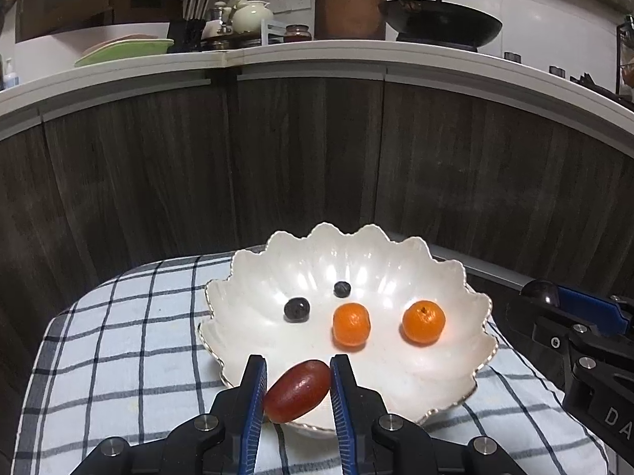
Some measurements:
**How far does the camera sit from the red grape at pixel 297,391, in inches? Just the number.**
4.2

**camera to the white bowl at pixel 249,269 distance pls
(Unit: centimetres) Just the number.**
35.7

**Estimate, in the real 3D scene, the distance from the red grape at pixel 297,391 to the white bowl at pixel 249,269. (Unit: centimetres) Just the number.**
26.1

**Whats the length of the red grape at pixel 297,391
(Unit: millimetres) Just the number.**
30

